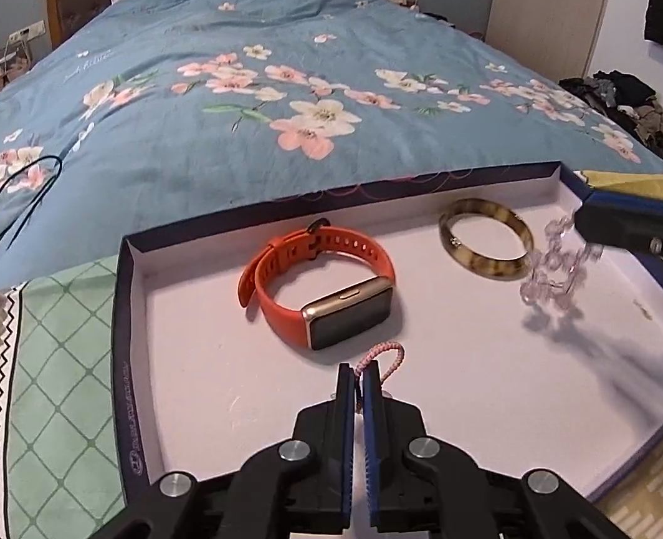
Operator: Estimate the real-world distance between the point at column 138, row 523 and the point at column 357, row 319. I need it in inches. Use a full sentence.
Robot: The real-world distance between the point at column 138, row 523 and the point at column 357, row 319 is approximately 4.9 inches.
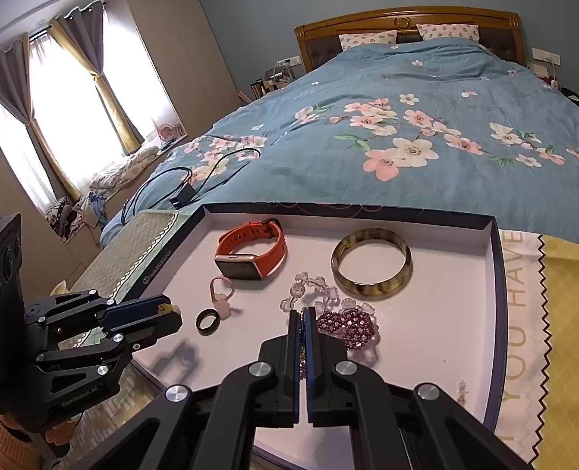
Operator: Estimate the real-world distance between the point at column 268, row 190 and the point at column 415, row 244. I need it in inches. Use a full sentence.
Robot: The real-world distance between the point at column 268, row 190 and the point at column 415, row 244 is approximately 12.5 inches.
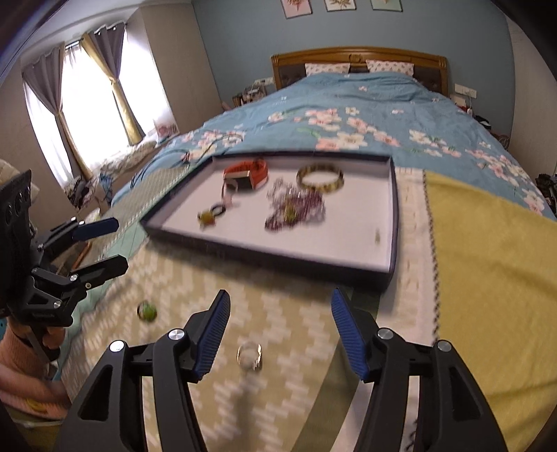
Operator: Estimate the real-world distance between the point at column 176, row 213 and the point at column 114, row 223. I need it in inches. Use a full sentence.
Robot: The real-world distance between the point at column 176, row 213 and the point at column 114, row 223 is approximately 4.4 inches.
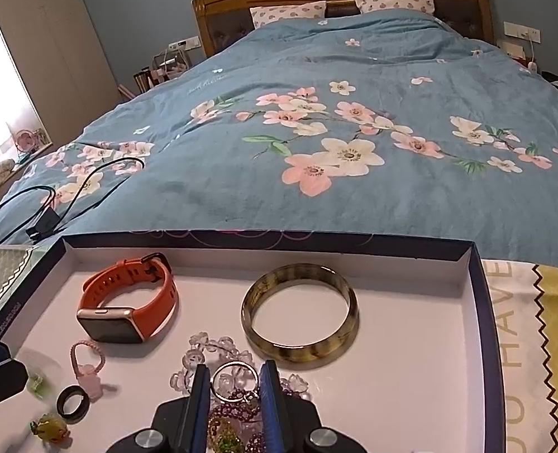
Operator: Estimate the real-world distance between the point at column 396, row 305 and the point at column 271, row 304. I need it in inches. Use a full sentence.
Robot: The real-world distance between the point at column 396, row 305 and the point at column 271, row 304 is approximately 2.7 inches.
